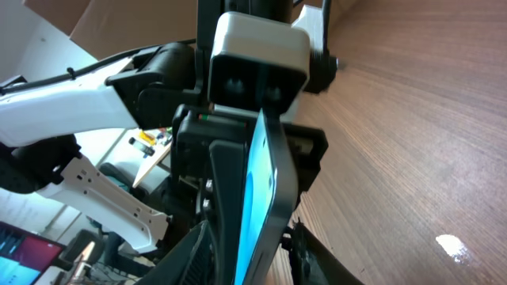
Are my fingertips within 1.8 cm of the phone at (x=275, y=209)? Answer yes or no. No
